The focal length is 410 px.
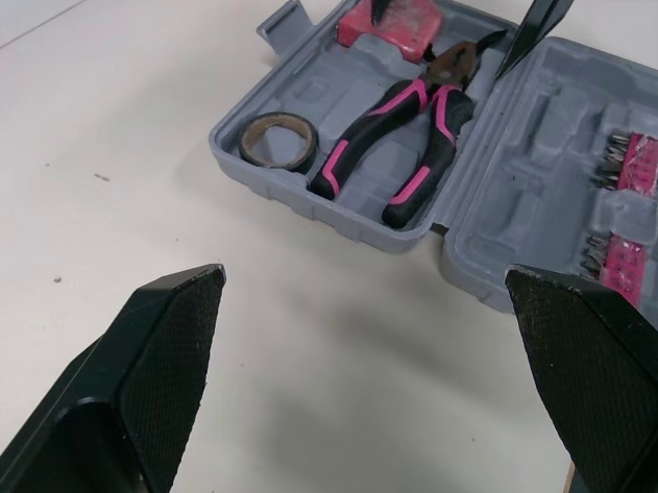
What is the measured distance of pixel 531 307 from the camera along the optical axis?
0.090 m

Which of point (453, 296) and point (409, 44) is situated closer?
point (453, 296)

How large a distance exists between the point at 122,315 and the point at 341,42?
26.0 centimetres

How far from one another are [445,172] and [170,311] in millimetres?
174

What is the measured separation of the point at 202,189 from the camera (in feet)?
0.720

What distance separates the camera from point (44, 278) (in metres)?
0.191

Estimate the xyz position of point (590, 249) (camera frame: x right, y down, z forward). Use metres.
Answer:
(0.126, 0.001, 0.195)

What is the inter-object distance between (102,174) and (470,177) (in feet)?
0.648

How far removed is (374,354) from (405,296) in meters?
0.032

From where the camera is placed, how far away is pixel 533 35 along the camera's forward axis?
0.761 feet

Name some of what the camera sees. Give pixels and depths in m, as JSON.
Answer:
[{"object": "red tape measure", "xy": [395, 18], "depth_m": 0.272}, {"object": "pliers", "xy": [439, 149], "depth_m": 0.207}]

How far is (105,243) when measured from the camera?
0.662ft

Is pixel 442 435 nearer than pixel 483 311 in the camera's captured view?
Yes

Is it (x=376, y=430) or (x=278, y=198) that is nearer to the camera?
(x=376, y=430)

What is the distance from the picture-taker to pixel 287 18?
0.250m

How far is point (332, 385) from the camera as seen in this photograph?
0.553ft

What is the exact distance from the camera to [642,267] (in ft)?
0.608

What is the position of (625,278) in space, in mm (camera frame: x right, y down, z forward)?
(133, 14, 181)
